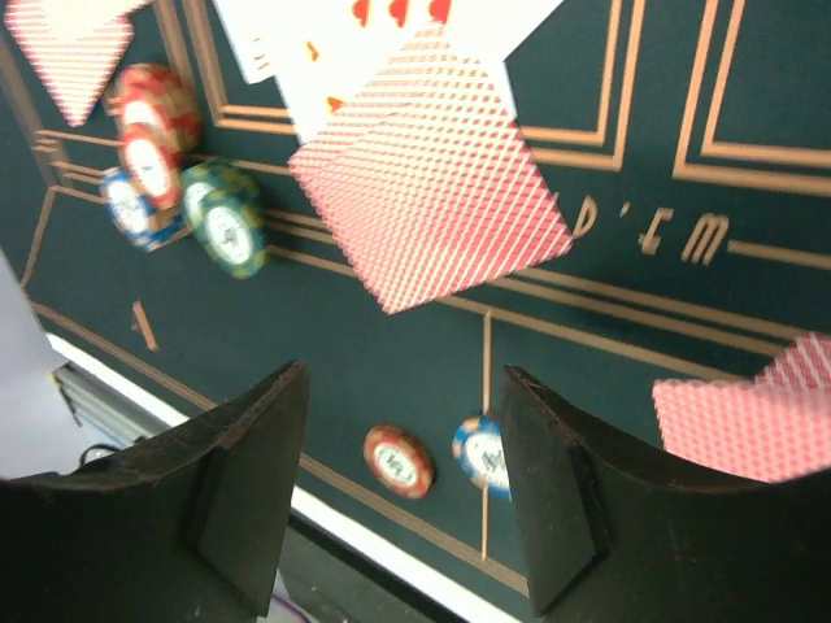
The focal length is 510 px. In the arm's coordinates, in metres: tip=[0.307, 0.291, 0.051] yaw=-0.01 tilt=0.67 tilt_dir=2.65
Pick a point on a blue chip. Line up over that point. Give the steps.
Blue chip: at (477, 440)
Spot straight below the gripper: (482, 302)
Error right in the image ~ 0.007 m
Error up in the image ~ -0.063 m
Image right, in the arm's axes = (cos(yaw), sin(yaw)) = (cos(-0.01), sin(-0.01)) = (1.000, -0.010)
Image up, in the arm's axes = (-sin(yaw), cos(yaw)) = (0.010, 1.000)
Move = error right * image right + error up * image up = 0.007 * (1.000, -0.010) + (-0.063) * (0.010, 1.000) = (0.006, -0.063) m
Target = tip + move = (0.307, 0.291) + (0.006, -0.063) = (0.313, 0.228) m
Length of the move = sqrt(0.006**2 + (-0.063)**2) = 0.063 m
Lined up before moving (within 0.02 m)? 0.063 >= 0.02, so no
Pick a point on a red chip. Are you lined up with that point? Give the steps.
Red chip: at (396, 457)
Spot straight below the gripper: (482, 302)
Error right in the image ~ -0.036 m
Error up in the image ~ -0.101 m
Image right, in the arm's axes = (cos(yaw), sin(yaw)) = (cos(-0.01), sin(-0.01)) = (1.000, -0.010)
Image up, in the arm's axes = (-sin(yaw), cos(yaw)) = (0.010, 1.000)
Move = error right * image right + error up * image up = -0.036 * (1.000, -0.010) + (-0.101) * (0.010, 1.000) = (-0.037, -0.101) m
Target = tip + move = (0.307, 0.291) + (-0.037, -0.101) = (0.270, 0.190) m
Length of the move = sqrt((-0.037)**2 + (-0.101)**2) = 0.108 m
Lined up (within 0.02 m)? 0.108 >= 0.02, so no
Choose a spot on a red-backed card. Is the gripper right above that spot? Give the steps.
Red-backed card: at (73, 68)
Spot straight below the gripper: (482, 302)
Error right in the image ~ -0.241 m
Error up in the image ~ 0.058 m
Image right, in the arm's axes = (cos(yaw), sin(yaw)) = (cos(-0.01), sin(-0.01)) = (1.000, -0.010)
Image up, in the arm's axes = (-sin(yaw), cos(yaw)) = (0.010, 1.000)
Move = error right * image right + error up * image up = -0.241 * (1.000, -0.010) + 0.058 * (0.010, 1.000) = (-0.240, 0.060) m
Target = tip + move = (0.307, 0.291) + (-0.240, 0.060) = (0.067, 0.351) m
Length of the move = sqrt((-0.240)**2 + 0.060**2) = 0.247 m
Lined up (within 0.02 m)? 0.247 >= 0.02, so no
